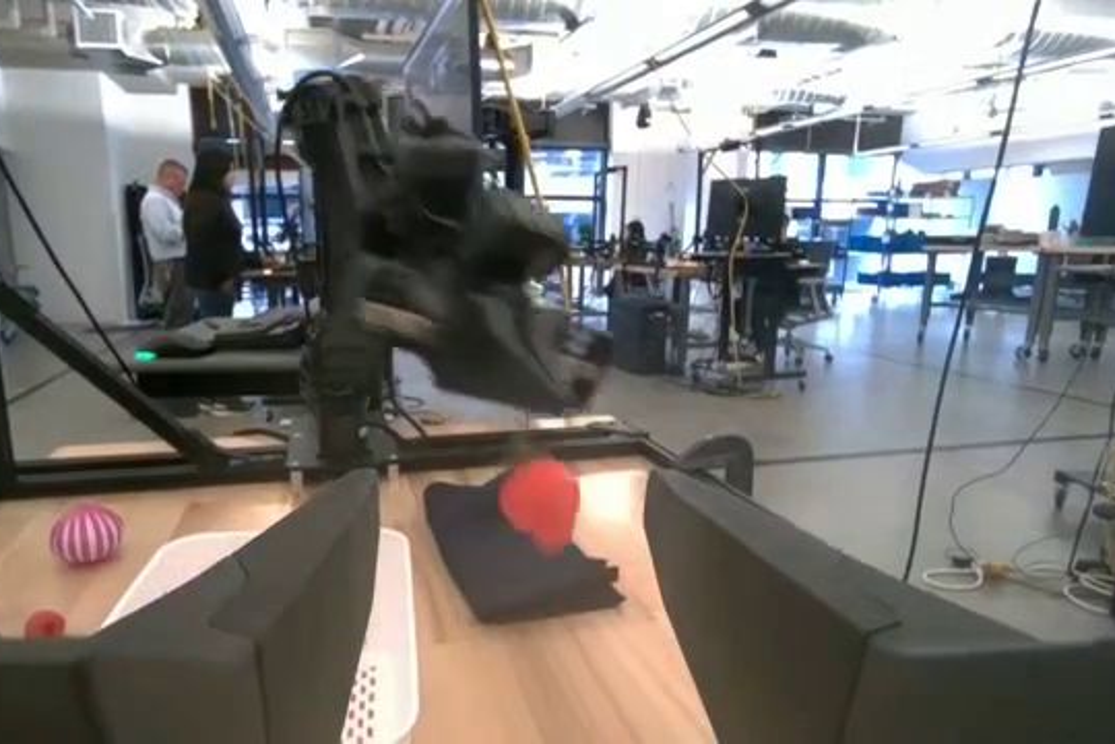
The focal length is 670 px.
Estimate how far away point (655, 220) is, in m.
5.287
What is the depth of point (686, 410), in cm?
436.8
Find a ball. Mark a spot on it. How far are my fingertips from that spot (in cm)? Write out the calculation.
Where the fingertips would meet: at (524, 490), depth ~ 10.9 cm
Ball: at (85, 530), depth ~ 56.1 cm
Ahead = object depth - fingertip depth = 56.1 - 10.9 = 45.2 cm
Right of the fingertips ~ -32.6 cm
Down from the fingertips ~ 11.1 cm
Distance = sqrt(ahead**2 + right**2 + down**2) = sqrt(45.2**2 + (-32.6)**2 + 11.1**2) = 56.8 cm
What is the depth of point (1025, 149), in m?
4.678
